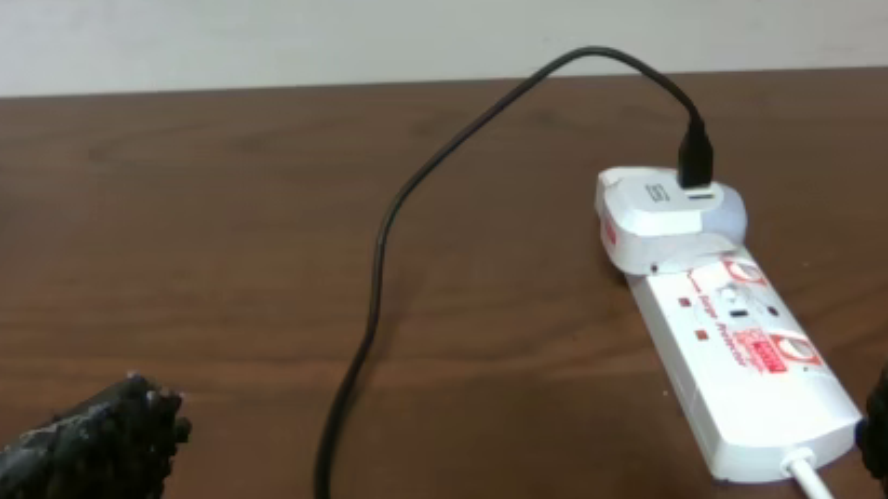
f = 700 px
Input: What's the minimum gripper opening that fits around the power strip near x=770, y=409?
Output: approximately 6.3 centimetres
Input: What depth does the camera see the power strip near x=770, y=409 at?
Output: approximately 27.8 centimetres
